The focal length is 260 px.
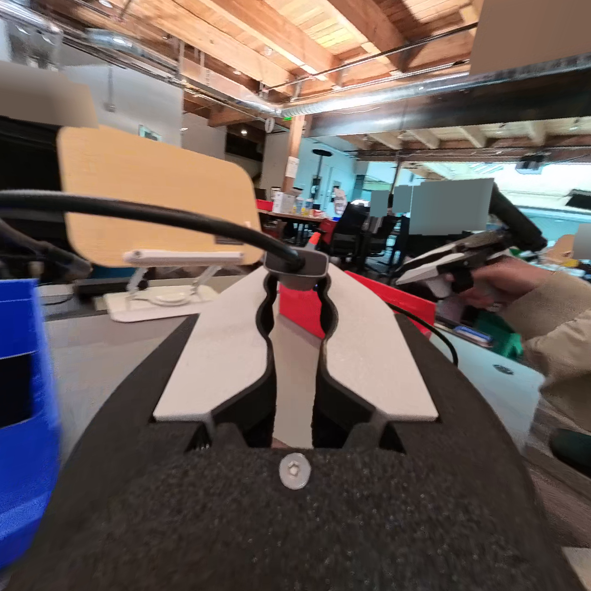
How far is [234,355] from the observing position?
0.257 feet

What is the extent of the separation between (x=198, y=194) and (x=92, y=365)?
34.8 cm

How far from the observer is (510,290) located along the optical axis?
0.360m

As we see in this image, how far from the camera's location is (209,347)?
0.266ft

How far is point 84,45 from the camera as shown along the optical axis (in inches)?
165.52

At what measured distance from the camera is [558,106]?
3019mm

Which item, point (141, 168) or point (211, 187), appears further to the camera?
point (211, 187)

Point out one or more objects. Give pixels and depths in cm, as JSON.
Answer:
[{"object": "grey hub", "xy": [299, 267], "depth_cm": 9.4}]

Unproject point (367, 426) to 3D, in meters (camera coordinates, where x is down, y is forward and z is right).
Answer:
(0.030, 0.060, 0.016)

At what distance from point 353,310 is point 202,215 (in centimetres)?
5.9

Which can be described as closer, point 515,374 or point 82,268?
point 82,268

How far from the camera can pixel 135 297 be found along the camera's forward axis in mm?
562

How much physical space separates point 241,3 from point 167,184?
4673mm

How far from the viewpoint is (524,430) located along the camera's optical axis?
0.383 meters

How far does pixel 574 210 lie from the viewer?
4660 mm

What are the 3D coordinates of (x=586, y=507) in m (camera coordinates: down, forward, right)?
(0.816, 1.020, 1.121)

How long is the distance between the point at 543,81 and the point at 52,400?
198.98 inches
